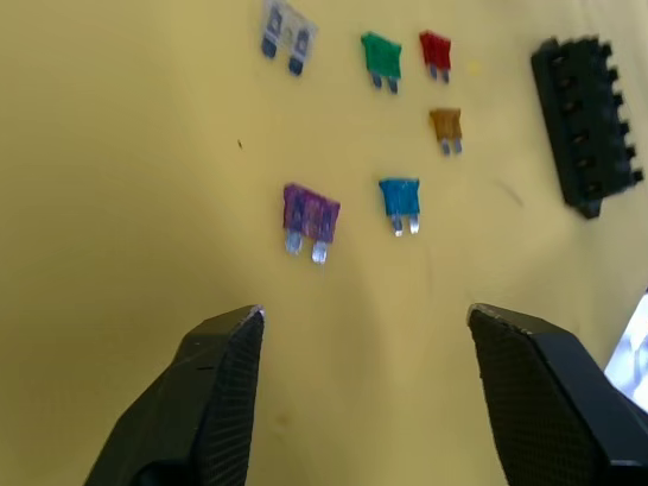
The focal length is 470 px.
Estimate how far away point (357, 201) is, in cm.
15.1
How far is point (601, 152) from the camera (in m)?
0.268
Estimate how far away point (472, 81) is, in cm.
22.3
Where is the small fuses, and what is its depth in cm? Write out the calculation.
Pixel: (400, 199)
Edge pixels: (399, 178), (399, 235)
Apparent span = 235 − 178 = 57 px
Physical span ≈ 2.1 cm
Distance = focal length × physical span / apparent span = 470 × 2.1 / 57 = 17.3 cm
